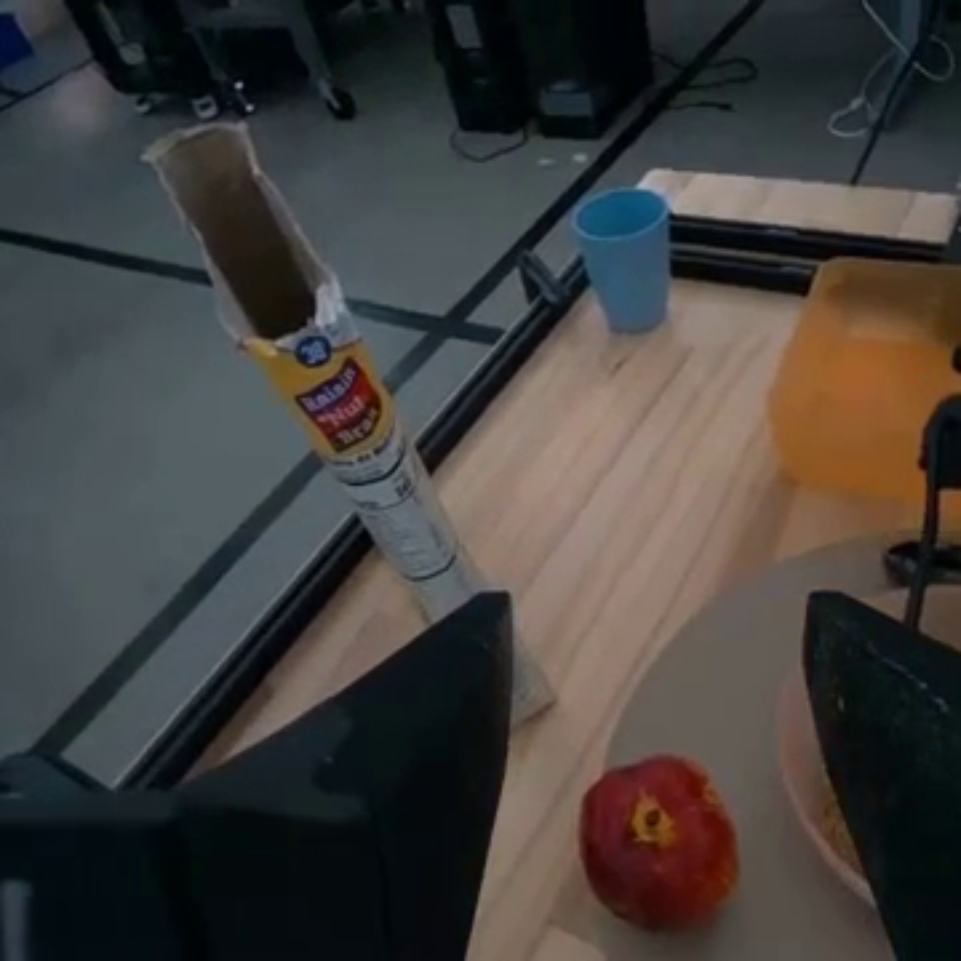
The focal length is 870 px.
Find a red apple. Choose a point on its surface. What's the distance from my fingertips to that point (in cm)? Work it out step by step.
Where the fingertips would meet: pixel (673, 640), depth ≈ 11.0 cm
Red apple: pixel (660, 858), depth ≈ 37.1 cm
Forward = object depth − fingertip depth = 37.1 − 11.0 = 26.1 cm
Right of the fingertips ≈ 1.9 cm
Down from the fingertips ≈ 14.0 cm
Distance = √(forward² + right² + down²) = √(26.1² + 1.9² + 14.0²) = 29.7 cm
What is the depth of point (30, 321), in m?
2.896
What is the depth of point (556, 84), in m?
3.211
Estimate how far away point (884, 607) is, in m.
0.488
